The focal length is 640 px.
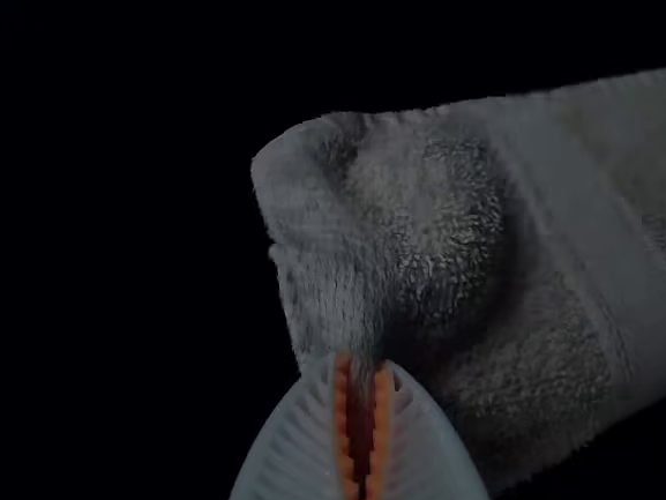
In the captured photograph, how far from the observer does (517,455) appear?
7.97 inches

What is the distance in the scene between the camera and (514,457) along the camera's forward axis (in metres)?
0.20

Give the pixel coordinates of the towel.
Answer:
[443,218]

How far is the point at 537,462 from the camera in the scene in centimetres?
20.4

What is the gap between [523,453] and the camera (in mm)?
202

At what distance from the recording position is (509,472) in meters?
0.20

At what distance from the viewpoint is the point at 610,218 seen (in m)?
0.22

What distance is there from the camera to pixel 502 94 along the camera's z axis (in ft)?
0.63
